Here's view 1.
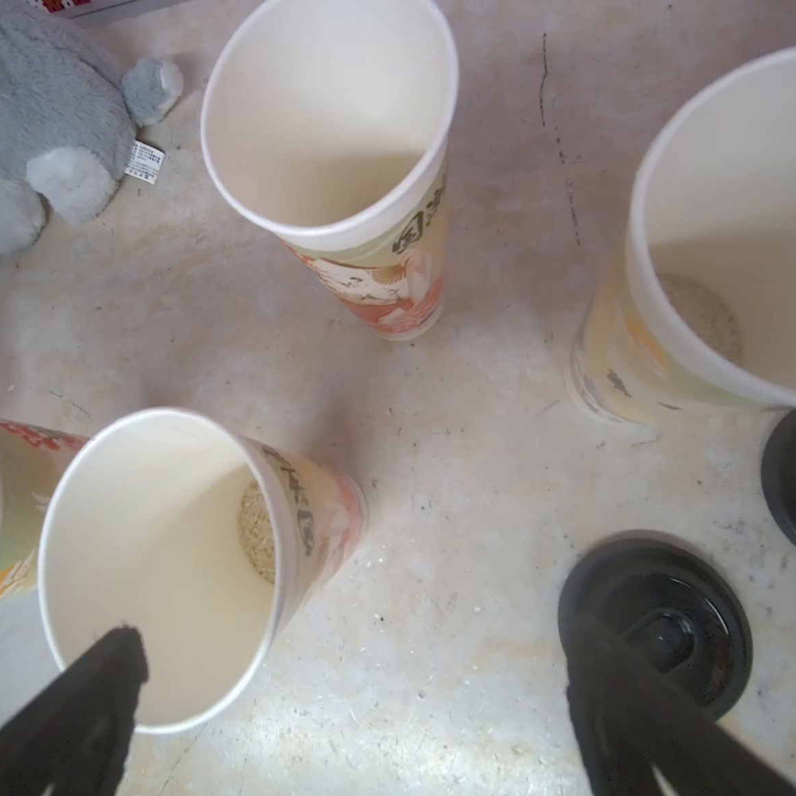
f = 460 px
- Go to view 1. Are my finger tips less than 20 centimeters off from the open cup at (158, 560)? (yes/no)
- yes
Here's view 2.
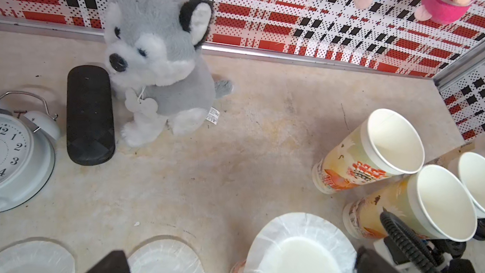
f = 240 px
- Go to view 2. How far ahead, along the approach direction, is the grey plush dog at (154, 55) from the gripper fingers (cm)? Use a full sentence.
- The fingertips would draw level with the grey plush dog at (154, 55) after a forward move of 20.7 centimeters.
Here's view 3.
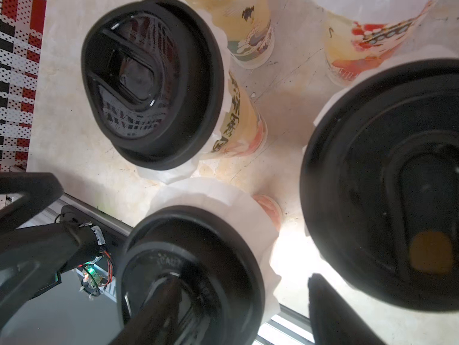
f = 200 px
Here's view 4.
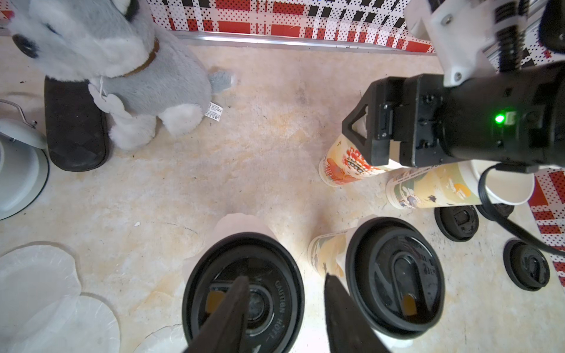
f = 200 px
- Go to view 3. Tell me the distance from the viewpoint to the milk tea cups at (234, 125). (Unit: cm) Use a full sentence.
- The estimated depth of the milk tea cups at (234, 125) from the camera is 15.1 centimeters.
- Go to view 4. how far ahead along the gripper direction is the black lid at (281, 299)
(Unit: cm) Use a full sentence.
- The approach-axis offset between the TCP and the black lid at (281, 299) is 2.5 centimeters.
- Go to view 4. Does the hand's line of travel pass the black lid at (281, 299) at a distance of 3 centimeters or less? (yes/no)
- no
